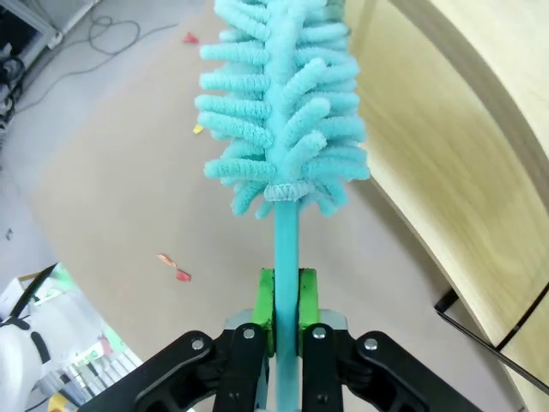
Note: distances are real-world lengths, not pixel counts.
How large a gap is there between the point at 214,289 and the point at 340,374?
34.7 cm

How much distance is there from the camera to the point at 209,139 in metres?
0.414

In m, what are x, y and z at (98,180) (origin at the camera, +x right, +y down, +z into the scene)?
(-0.272, -0.048, 0.423)

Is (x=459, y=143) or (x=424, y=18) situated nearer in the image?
(x=424, y=18)

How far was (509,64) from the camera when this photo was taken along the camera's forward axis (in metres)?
0.069

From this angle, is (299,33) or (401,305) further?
(401,305)

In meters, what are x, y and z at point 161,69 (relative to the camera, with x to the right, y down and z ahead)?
(-0.172, -0.216, 0.415)

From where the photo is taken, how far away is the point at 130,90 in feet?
1.372

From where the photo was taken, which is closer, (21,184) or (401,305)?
(401,305)

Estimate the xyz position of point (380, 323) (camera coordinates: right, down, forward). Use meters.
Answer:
(0.151, 0.160, 0.409)

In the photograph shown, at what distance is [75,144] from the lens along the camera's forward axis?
1.393ft

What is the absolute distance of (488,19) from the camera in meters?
0.069

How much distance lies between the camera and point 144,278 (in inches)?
16.62

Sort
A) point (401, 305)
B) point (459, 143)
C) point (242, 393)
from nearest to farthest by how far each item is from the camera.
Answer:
point (242, 393), point (459, 143), point (401, 305)

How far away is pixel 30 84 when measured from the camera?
4.197 ft

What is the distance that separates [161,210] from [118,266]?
0.113 metres

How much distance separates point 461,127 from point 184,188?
347mm

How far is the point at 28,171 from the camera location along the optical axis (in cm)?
127.8

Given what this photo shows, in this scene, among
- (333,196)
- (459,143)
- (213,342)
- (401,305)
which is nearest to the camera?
(213,342)

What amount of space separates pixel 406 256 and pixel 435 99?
23.2 centimetres

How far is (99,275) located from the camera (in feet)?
1.397

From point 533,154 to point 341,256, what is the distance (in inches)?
13.60

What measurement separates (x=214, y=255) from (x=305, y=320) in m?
0.322
